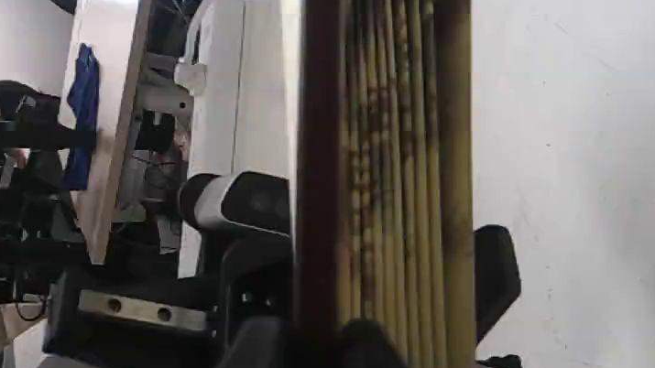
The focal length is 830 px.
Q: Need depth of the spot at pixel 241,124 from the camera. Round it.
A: Roughly 83 cm.
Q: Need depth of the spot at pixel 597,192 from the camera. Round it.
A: Roughly 35 cm.
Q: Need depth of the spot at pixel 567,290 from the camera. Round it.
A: Roughly 36 cm.
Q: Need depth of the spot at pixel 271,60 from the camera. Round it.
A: Roughly 77 cm.
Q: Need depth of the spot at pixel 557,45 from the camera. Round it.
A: Roughly 38 cm.
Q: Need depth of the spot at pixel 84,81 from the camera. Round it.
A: Roughly 222 cm.
